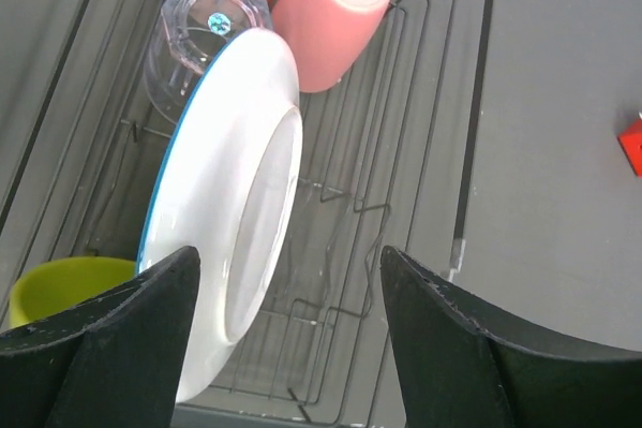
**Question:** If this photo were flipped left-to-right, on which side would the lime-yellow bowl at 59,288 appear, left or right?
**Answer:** right

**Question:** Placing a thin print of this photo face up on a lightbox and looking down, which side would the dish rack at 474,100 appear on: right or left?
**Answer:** right

